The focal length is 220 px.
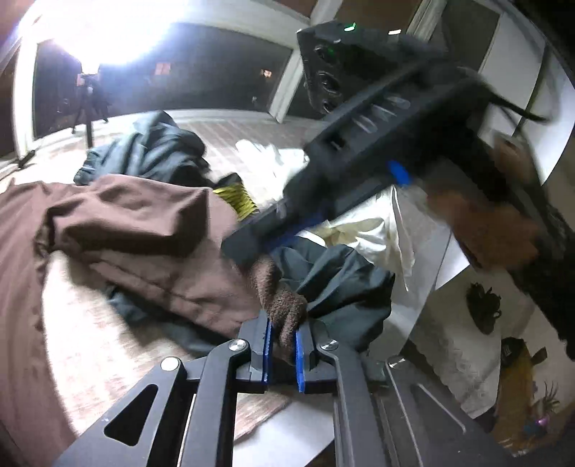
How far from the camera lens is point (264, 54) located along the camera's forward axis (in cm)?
58.0

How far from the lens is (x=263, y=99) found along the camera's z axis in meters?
0.768

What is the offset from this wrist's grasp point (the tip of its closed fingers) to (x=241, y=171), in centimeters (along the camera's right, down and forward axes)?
(-10.3, -20.5, 38.5)

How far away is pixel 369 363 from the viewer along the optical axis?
6.6 centimetres

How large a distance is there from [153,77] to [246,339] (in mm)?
695

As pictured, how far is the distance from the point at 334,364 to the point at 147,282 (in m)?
0.192

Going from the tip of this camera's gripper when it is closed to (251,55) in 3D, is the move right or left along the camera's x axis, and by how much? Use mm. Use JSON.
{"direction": "left", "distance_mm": 112}

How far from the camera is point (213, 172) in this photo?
475 millimetres

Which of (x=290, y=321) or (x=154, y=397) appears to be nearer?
(x=154, y=397)

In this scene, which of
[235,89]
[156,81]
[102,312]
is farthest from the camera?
[235,89]

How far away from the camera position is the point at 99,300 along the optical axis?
0.672 feet

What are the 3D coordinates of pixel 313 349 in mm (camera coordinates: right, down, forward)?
(11, 40, 73)

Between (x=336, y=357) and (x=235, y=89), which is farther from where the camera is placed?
(x=235, y=89)

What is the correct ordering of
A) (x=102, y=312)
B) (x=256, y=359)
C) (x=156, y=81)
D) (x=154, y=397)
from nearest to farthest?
(x=154, y=397)
(x=256, y=359)
(x=102, y=312)
(x=156, y=81)

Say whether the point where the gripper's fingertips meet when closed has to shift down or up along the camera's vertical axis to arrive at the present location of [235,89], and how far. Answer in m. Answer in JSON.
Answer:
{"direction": "up", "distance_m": 0.581}

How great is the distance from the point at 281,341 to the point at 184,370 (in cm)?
4.6

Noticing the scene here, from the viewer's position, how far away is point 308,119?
1.001 meters

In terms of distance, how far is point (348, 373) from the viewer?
0.058 meters

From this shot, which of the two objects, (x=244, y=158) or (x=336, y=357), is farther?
(x=244, y=158)

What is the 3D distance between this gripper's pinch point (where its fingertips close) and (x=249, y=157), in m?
0.504

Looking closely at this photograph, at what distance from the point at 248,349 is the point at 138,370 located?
0.219 meters

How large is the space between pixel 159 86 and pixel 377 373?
2.438ft

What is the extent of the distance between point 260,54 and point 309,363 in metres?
0.873

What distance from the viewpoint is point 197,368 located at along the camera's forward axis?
64 mm

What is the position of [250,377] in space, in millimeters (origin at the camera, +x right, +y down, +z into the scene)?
(-11, 46, 63)

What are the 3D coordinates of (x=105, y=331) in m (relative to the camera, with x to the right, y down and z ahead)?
(-0.220, 0.111, 0.187)

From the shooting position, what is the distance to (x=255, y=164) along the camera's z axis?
0.535 meters
